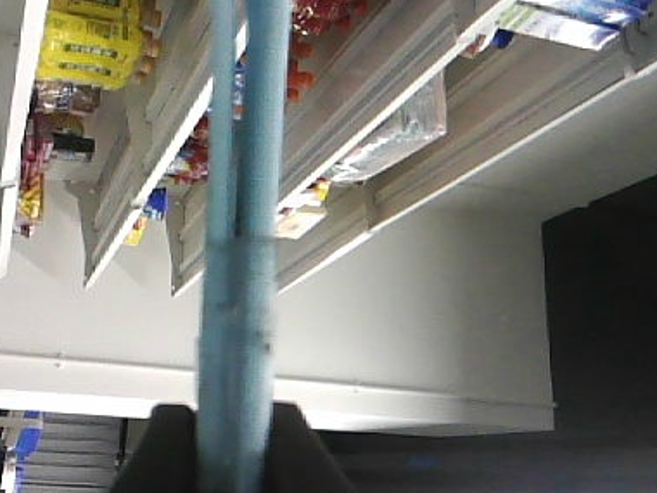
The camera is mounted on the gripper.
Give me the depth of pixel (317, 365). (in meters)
3.10

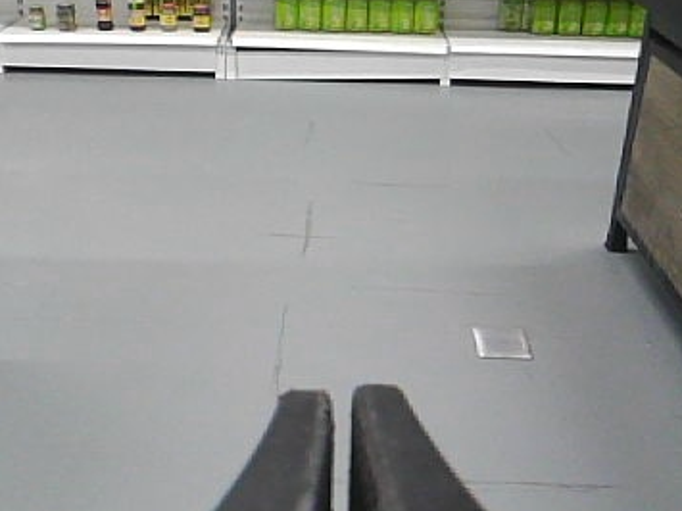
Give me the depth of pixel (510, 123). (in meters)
3.50

